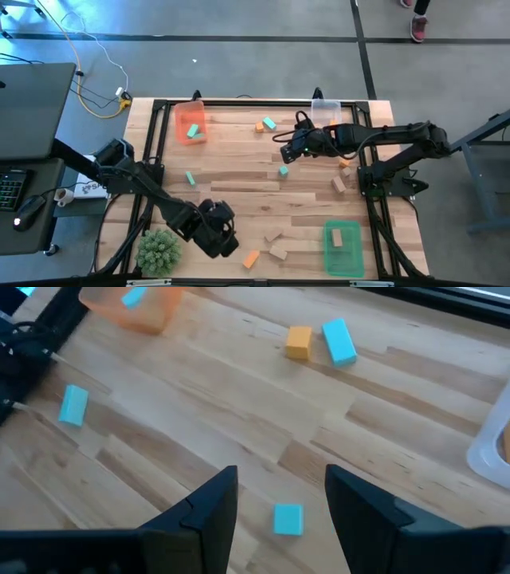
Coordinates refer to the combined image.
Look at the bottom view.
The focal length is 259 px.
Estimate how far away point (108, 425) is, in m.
0.405
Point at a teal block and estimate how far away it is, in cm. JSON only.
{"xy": [338, 341], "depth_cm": 33.6}
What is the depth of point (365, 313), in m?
0.355
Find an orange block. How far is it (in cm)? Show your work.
Location: (299, 342)
Endpoints: (299, 326), (299, 360)
Span in pixels = 360 − 326 = 34 px
Real span ≈ 4.4 cm
Depth = focal length × real span / span in pixels = 259 × 4.4 / 34 = 33.5 cm
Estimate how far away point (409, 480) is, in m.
0.285
